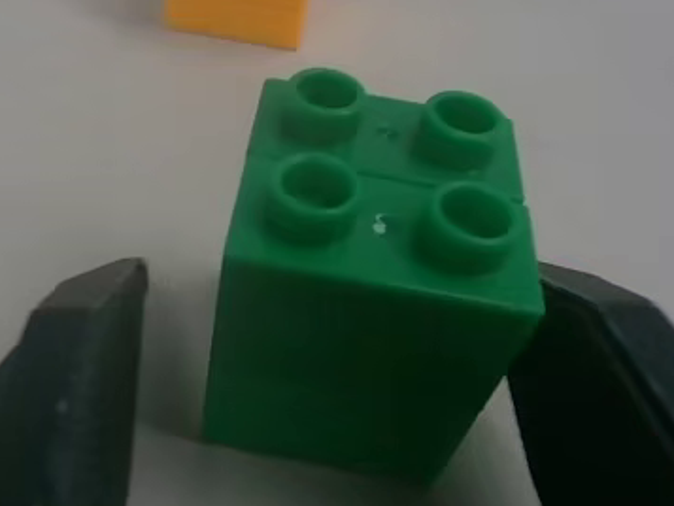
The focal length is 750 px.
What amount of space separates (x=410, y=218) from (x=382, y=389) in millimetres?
20

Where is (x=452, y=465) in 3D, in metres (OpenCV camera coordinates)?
(0.015, 0.028, 0.102)

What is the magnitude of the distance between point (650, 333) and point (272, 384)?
0.04 meters

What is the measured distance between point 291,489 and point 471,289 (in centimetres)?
3.8

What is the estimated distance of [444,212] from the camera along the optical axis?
81 mm

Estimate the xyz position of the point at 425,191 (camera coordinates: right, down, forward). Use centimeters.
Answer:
(1.0, -0.7, 8.6)

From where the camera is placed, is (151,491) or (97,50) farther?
(97,50)

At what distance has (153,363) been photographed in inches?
4.03

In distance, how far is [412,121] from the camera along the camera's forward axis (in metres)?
0.10

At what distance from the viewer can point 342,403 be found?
8.8 centimetres

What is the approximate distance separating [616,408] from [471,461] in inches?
1.29

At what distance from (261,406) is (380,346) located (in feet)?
0.06

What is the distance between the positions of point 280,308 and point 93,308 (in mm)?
19

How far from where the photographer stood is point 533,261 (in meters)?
0.08

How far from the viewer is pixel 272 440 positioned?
0.10m

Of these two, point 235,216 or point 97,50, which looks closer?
point 235,216

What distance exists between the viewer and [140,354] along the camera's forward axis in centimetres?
9.5

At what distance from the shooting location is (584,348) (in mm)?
81

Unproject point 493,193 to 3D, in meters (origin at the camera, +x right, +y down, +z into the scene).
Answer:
(0.016, -0.006, 0.081)

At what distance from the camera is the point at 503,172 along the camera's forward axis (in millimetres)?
90

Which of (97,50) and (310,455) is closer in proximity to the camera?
(310,455)
